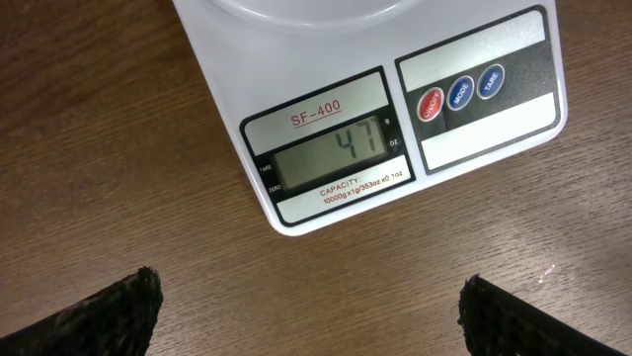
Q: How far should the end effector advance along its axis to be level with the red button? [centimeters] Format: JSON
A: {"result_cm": 7.7}
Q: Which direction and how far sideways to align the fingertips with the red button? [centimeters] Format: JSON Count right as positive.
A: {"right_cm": 5.3}
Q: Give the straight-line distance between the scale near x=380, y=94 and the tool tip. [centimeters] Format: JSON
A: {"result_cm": 9.2}
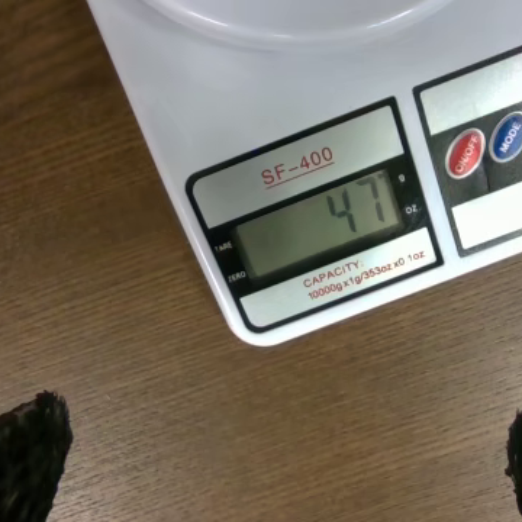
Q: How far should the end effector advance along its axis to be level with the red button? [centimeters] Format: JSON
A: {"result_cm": 7.7}
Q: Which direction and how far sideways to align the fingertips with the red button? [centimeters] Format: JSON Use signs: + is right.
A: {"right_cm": 5.3}
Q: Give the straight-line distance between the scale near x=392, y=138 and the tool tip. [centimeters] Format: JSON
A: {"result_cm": 9.2}
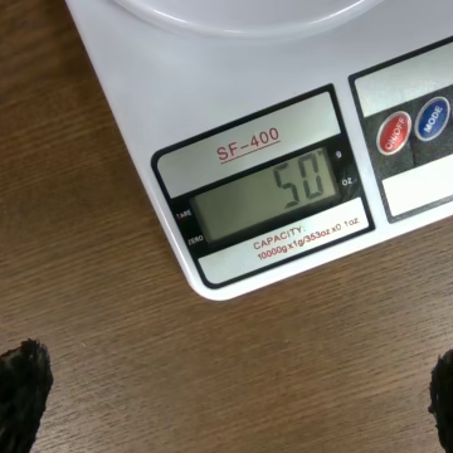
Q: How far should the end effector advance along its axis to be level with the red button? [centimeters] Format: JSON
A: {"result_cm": 7.7}
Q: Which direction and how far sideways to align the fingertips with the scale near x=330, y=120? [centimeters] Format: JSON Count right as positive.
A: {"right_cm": 3.0}
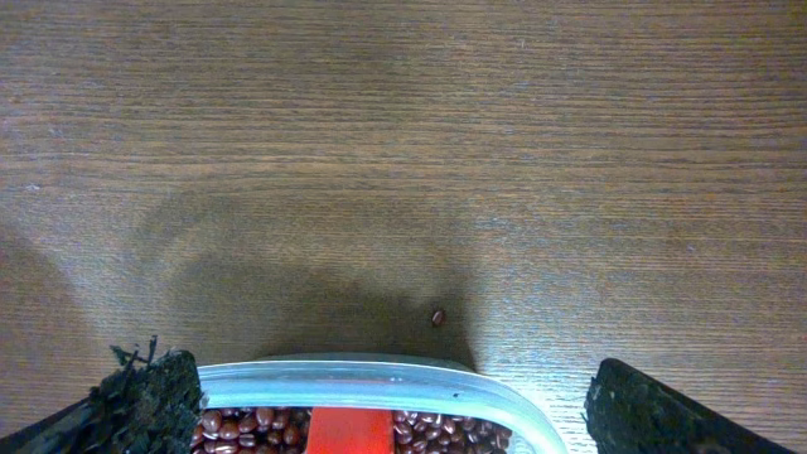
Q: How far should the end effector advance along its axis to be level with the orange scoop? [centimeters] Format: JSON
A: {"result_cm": 3.2}
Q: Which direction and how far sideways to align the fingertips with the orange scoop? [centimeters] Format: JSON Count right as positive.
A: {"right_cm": -1.9}
